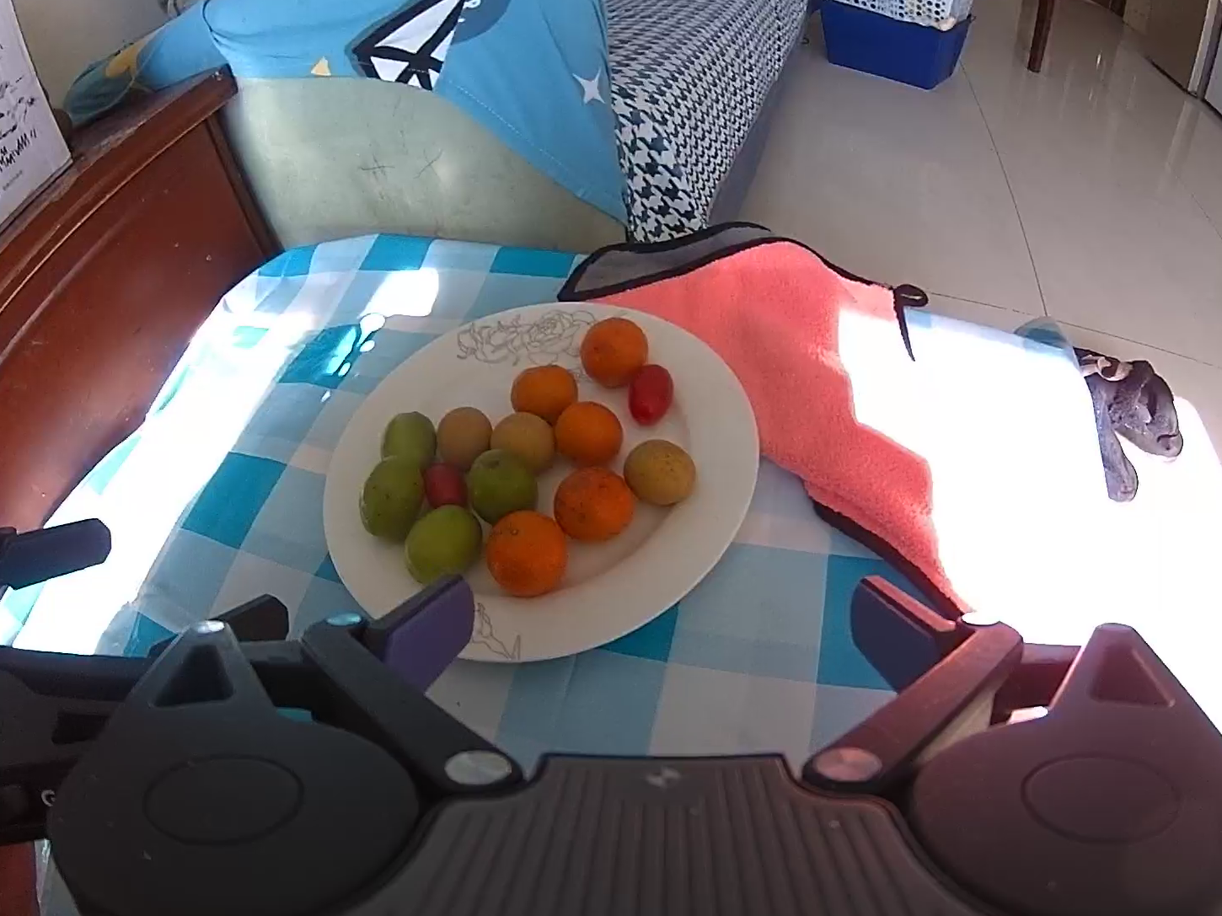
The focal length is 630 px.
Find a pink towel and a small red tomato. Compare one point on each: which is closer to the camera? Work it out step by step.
Pink towel: at (765, 304), depth ~ 31.9 cm
Small red tomato: at (653, 388), depth ~ 28.8 cm
Comparison: 28.8 < 31.9
Closer: small red tomato
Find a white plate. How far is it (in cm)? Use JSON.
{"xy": [620, 582], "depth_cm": 23.6}
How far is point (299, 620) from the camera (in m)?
0.242
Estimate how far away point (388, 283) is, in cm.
40.3
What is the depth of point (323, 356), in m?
0.360
